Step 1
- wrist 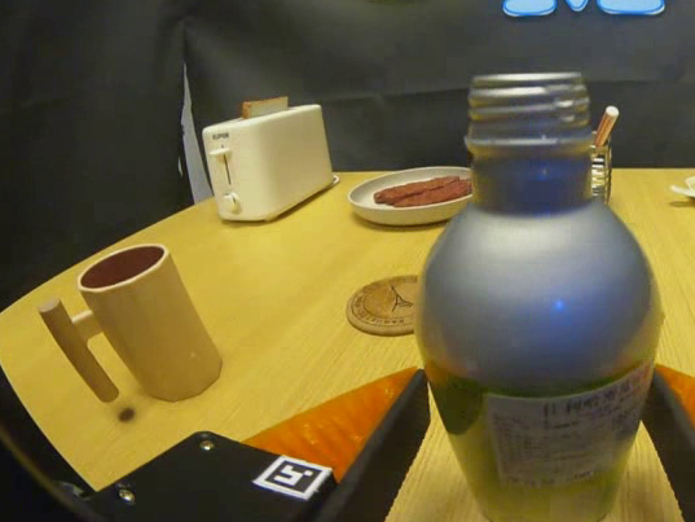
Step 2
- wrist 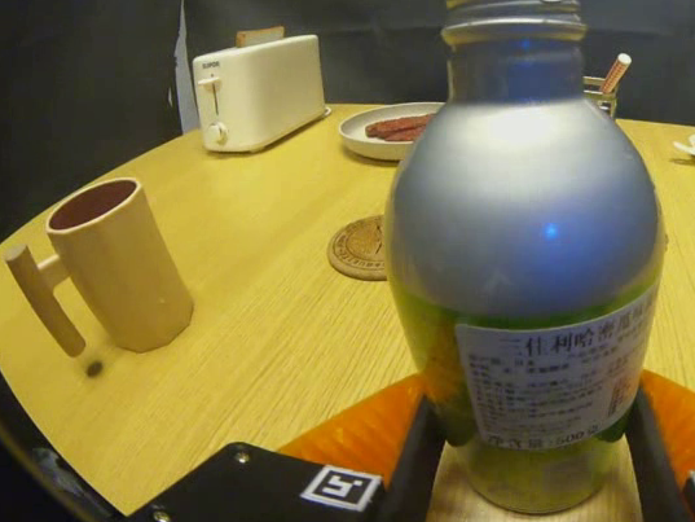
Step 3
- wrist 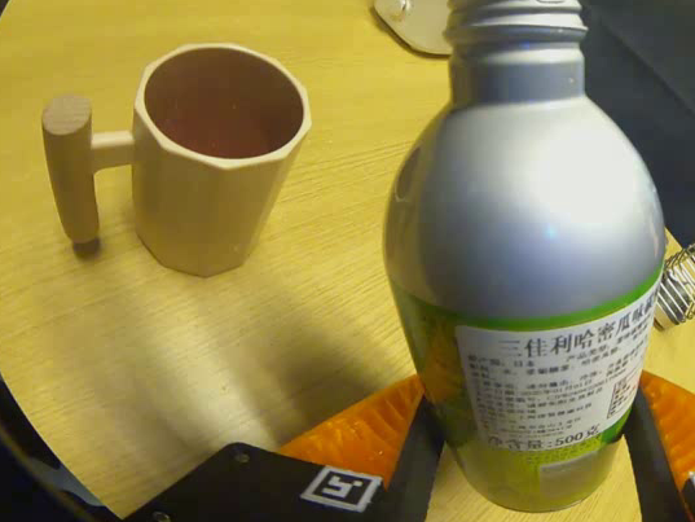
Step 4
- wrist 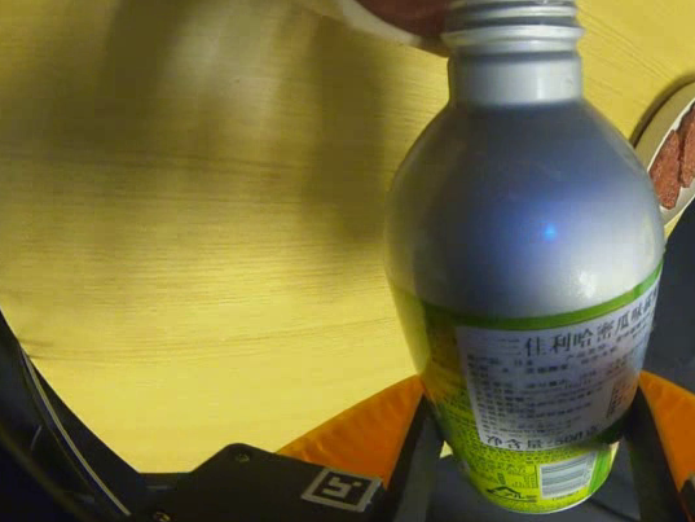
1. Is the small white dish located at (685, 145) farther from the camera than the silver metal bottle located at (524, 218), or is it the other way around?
The small white dish
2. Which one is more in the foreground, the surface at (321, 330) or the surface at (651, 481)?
The surface at (651, 481)
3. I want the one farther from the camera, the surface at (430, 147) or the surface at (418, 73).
The surface at (418, 73)
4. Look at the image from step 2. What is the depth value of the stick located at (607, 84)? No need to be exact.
314 millimetres
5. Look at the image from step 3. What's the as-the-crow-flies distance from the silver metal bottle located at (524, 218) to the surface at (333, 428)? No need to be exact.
90 millimetres
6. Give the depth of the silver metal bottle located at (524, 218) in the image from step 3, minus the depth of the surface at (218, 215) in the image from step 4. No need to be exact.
-189 millimetres
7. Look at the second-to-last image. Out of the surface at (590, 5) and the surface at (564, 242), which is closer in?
The surface at (564, 242)
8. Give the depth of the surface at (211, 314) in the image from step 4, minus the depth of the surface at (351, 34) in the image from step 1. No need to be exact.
-530 millimetres
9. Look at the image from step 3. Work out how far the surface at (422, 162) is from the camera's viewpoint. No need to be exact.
78 millimetres
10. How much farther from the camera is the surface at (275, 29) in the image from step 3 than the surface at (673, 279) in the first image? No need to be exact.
144 millimetres
